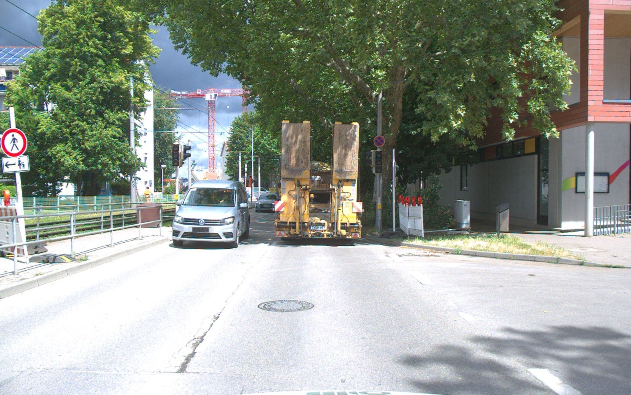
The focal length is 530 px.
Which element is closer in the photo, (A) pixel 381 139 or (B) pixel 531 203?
(A) pixel 381 139

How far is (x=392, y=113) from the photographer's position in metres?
23.6

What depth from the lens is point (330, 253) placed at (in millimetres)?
13300

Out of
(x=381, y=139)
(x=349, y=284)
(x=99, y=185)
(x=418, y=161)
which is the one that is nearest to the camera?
(x=349, y=284)

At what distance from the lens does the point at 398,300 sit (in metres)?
7.70

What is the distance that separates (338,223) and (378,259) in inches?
124

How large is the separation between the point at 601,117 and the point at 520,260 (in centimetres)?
773

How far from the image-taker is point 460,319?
6.58 m

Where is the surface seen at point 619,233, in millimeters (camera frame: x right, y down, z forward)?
(9576, 1204, 16993)

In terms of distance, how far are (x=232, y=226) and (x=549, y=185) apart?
13590 mm

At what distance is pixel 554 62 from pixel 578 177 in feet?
24.6

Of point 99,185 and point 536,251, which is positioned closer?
point 536,251

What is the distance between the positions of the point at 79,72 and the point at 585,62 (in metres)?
33.9

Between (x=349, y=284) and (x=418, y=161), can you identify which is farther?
(x=418, y=161)

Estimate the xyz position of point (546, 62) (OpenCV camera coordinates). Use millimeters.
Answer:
(6319, -3501, 14841)

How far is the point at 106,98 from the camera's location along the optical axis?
40.4m

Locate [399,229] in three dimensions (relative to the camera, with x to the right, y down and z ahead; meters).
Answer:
(2.98, 1.27, 20.17)

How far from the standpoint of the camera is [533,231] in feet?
62.5

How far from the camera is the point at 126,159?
4058 centimetres

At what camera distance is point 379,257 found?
1248 cm

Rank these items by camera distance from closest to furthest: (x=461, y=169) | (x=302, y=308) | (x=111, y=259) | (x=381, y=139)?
(x=302, y=308) < (x=111, y=259) < (x=381, y=139) < (x=461, y=169)

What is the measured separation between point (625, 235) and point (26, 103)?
37404 mm

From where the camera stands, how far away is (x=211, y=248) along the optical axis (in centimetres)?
1402
